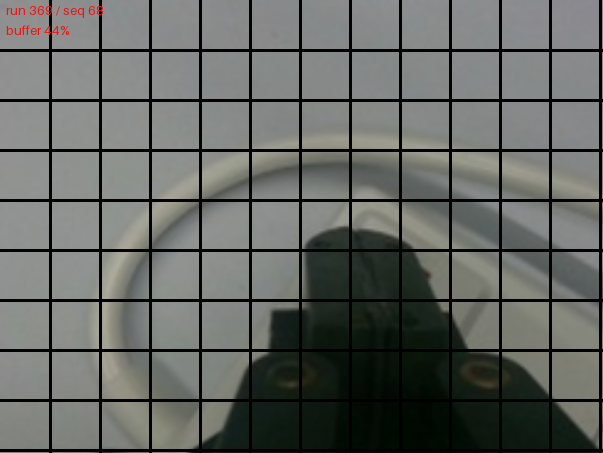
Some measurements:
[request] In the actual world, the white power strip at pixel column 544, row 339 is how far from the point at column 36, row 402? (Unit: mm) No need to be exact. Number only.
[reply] 109
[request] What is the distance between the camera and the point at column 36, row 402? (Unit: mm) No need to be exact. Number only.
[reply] 133
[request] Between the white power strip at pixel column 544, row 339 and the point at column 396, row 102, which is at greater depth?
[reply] point at column 396, row 102
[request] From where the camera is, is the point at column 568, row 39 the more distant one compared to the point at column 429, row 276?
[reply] yes
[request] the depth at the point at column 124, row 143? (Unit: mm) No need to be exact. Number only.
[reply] 149
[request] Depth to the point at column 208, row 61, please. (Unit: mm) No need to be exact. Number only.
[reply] 154
